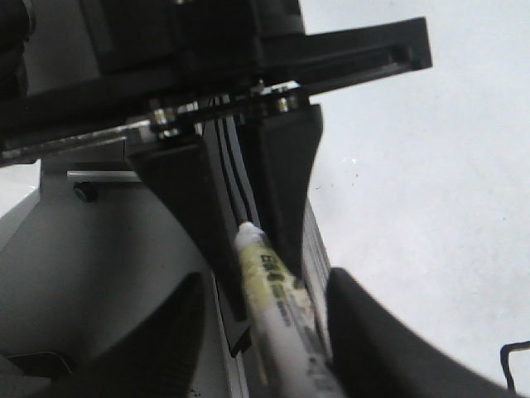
How should I move — left/right, up/down — so the gripper aims at the marker?
Answer:
0.3 cm to the right, 0.3 cm down
